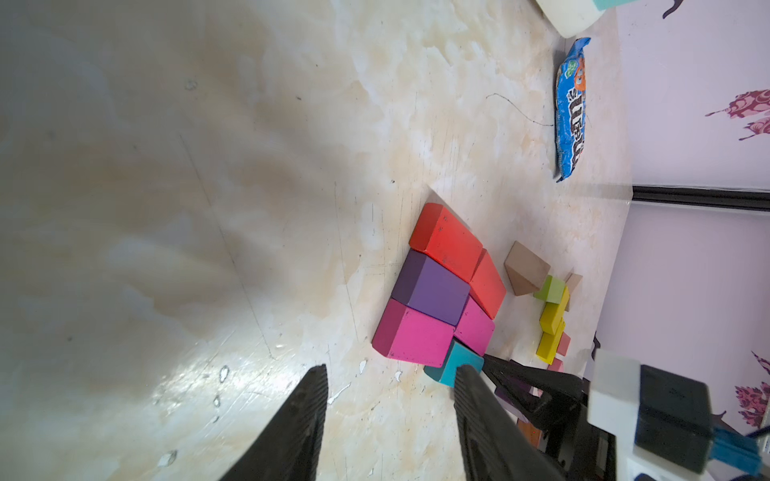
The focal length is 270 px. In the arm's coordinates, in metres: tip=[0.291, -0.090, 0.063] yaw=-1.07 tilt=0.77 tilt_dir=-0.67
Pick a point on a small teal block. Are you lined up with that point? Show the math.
Small teal block: pixel (461, 356)
Going straight down, the gripper lands at: (318, 324)
Error right in the picture: about 0.106 m
Error up in the picture: about -0.058 m
Picture right, in the arm's axes = (cos(yaw), sin(yaw)) = (cos(-1.07), sin(-1.07)) = (0.480, -0.877)
Picture up, in the arm's axes = (-sin(yaw), cos(yaw)) = (0.877, 0.480)
Move = error right * picture right + error up * picture up = 0.106 * (0.480, -0.877) + (-0.058) * (0.877, 0.480) = (0.000, -0.121) m
Target = tip + move = (0.291, -0.090) + (0.000, -0.121) = (0.291, -0.211) m
Distance to move = sqrt(0.000^2 + (-0.121)^2) = 0.121 m
Lined up (within 0.02 m)? 0.121 >= 0.02, so no
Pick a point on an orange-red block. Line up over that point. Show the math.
Orange-red block: pixel (442, 237)
Going straight down, the gripper lands at: (318, 324)
Error right in the picture: about 0.076 m
Error up in the picture: about 0.033 m
Picture right, in the arm's axes = (cos(yaw), sin(yaw)) = (cos(-1.07), sin(-1.07)) = (0.480, -0.877)
Picture up, in the arm's axes = (-sin(yaw), cos(yaw)) = (0.877, 0.480)
Move = error right * picture right + error up * picture up = 0.076 * (0.480, -0.877) + 0.033 * (0.877, 0.480) = (0.065, -0.051) m
Target = tip + move = (0.291, -0.090) + (0.065, -0.051) = (0.356, -0.141) m
Distance to move = sqrt(0.065^2 + (-0.051)^2) = 0.083 m
Lined up to begin with (within 0.02 m)? 0.083 >= 0.02, so no
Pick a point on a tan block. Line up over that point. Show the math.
Tan block: pixel (527, 269)
Going straight down, the gripper lands at: (318, 324)
Error right in the picture: about 0.211 m
Error up in the picture: about -0.016 m, ignoring height (the point only appears above the landing spot because of the viewpoint)
Picture right, in the arm's axes = (cos(yaw), sin(yaw)) = (cos(-1.07), sin(-1.07)) = (0.480, -0.877)
Picture up, in the arm's axes = (-sin(yaw), cos(yaw)) = (0.877, 0.480)
Move = error right * picture right + error up * picture up = 0.211 * (0.480, -0.877) + (-0.016) * (0.877, 0.480) = (0.087, -0.193) m
Target = tip + move = (0.291, -0.090) + (0.087, -0.193) = (0.378, -0.283) m
Distance to move = sqrt(0.087^2 + (-0.193)^2) = 0.212 m
Lined up to begin with (within 0.02 m)? 0.212 >= 0.02, so no
